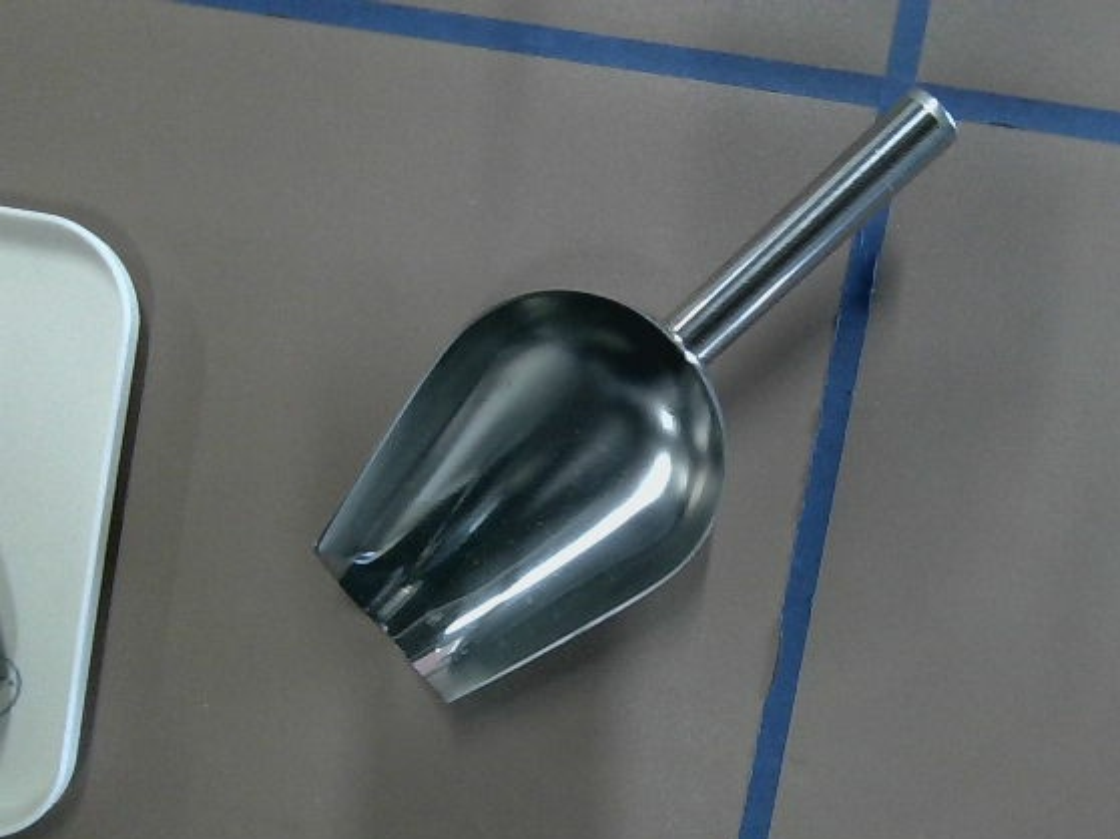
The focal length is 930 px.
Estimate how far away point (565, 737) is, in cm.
30.6
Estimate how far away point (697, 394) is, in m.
0.258
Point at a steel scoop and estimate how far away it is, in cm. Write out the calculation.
Pixel: (542, 482)
Edges: (388, 633), (926, 95)
Size in pixels = √((926 − 388)² + (633 − 95)²) = 761 px
Physical size ≈ 21.8 cm
Distance = focal length × physical size ÷ size in pixels = 930 × 21.8 ÷ 761 = 26.6 cm
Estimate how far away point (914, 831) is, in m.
0.303
